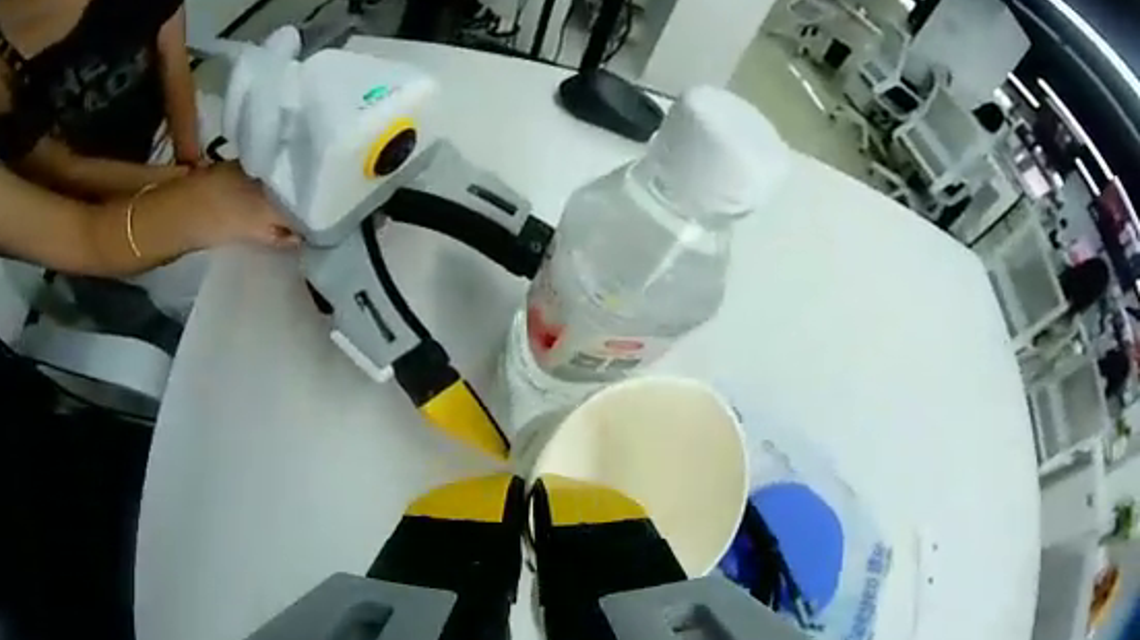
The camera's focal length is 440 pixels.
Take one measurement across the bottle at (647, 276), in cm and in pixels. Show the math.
Real span ≈ 5.7 cm
Opposite edges: (556, 231), (715, 310)
Apparent span = √((715 - 556)² + (310 - 231)²) = 178 px
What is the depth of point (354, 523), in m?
0.178
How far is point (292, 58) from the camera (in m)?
0.125
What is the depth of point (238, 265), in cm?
23.0
